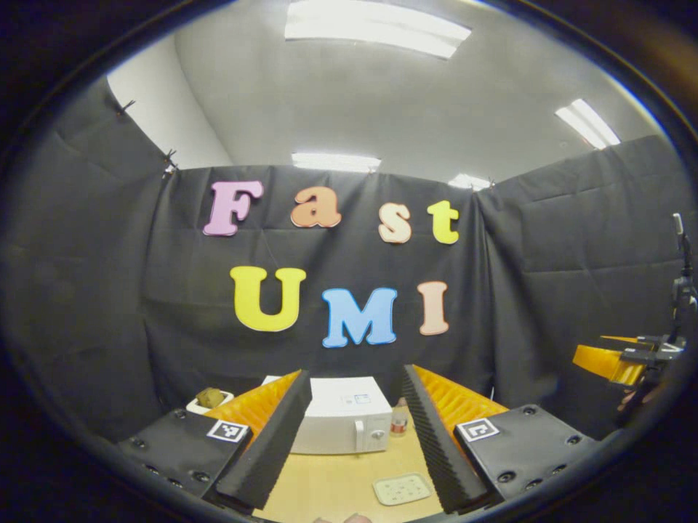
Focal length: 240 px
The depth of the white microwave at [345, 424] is 53.2 centimetres.
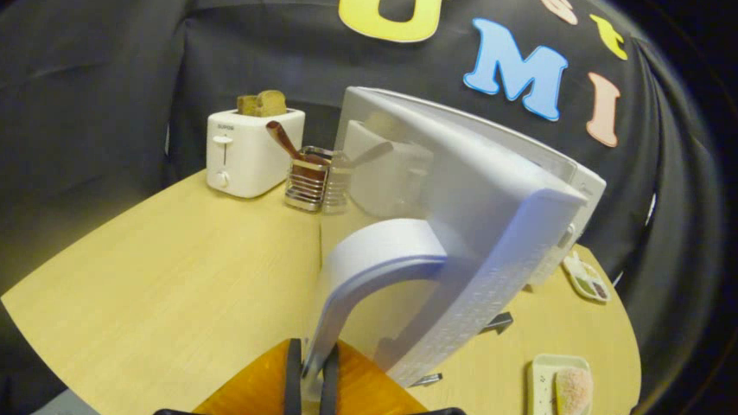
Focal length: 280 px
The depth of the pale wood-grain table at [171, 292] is 25.1 centimetres.
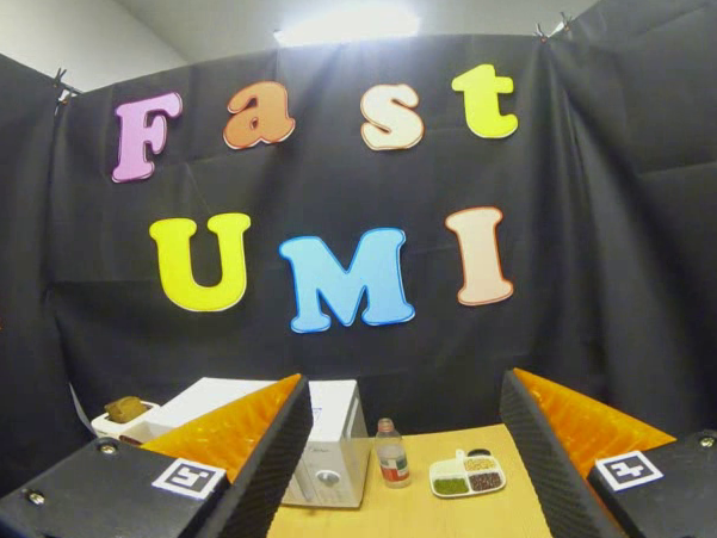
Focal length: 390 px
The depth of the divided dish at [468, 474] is 67.9 centimetres.
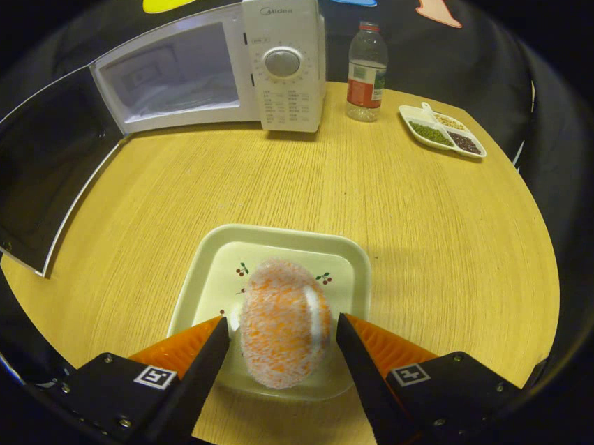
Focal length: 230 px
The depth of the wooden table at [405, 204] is 22.3 centimetres.
